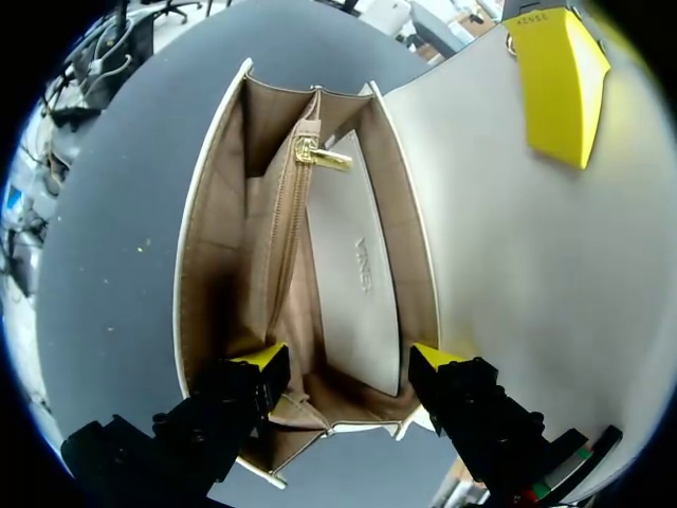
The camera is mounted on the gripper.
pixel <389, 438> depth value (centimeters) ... 22.2
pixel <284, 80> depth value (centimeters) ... 19.3
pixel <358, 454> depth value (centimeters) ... 19.7
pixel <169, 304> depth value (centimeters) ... 13.0
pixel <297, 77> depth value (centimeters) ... 20.2
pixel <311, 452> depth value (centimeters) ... 17.0
